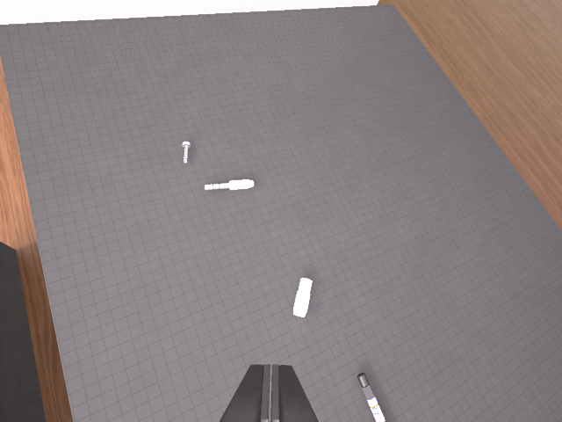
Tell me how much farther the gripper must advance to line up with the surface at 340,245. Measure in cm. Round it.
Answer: 28 centimeters
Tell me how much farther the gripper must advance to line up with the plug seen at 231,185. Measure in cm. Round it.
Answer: 27 centimeters
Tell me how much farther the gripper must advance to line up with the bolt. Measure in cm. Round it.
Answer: 29 centimeters
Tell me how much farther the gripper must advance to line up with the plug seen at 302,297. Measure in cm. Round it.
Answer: 22 centimeters
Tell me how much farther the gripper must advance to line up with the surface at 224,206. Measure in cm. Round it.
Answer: 27 centimeters
